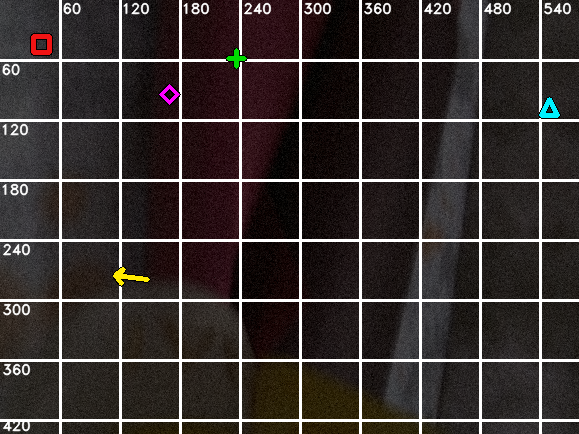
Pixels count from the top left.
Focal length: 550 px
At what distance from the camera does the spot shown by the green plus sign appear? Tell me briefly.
15.6 centimeters, roughly.

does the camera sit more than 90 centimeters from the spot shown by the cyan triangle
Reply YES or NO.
NO

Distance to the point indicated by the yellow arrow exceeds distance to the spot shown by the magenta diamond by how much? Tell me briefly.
My estimate is 4.0 centimeters.

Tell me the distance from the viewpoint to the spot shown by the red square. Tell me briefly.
Around 16.7 centimeters.

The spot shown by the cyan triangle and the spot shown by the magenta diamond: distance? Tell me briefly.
Straight line: 63.6 centimeters.

